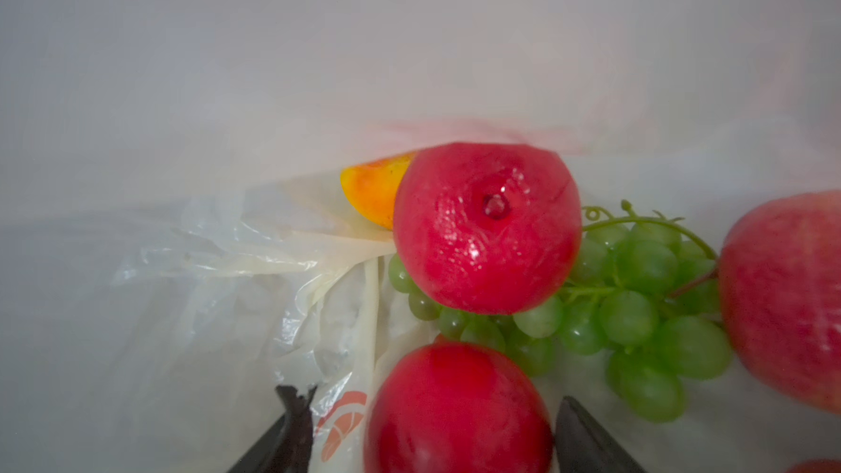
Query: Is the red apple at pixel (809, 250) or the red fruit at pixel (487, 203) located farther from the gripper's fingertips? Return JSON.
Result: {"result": "red apple"}
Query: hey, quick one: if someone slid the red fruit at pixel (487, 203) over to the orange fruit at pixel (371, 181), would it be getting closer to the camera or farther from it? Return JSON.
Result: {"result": "farther"}
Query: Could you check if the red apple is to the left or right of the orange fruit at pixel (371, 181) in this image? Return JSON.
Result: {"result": "right"}
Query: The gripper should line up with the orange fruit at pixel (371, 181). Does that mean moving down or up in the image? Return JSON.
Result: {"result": "up"}
